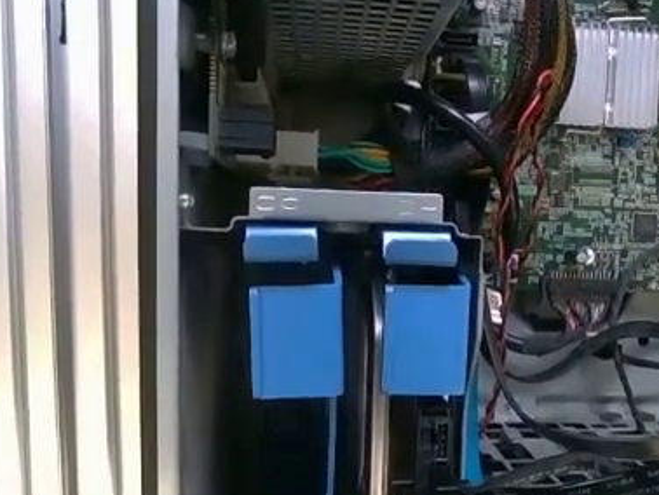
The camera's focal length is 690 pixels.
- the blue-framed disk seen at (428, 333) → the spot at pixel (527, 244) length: 14.7 centimeters
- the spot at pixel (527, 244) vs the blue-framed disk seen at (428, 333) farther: the spot at pixel (527, 244)
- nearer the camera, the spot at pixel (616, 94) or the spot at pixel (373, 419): the spot at pixel (373, 419)
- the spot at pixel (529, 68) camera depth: 23.0 centimeters
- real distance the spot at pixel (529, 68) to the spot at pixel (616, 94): 8.1 centimeters
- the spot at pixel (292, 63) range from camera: 25.2 centimeters
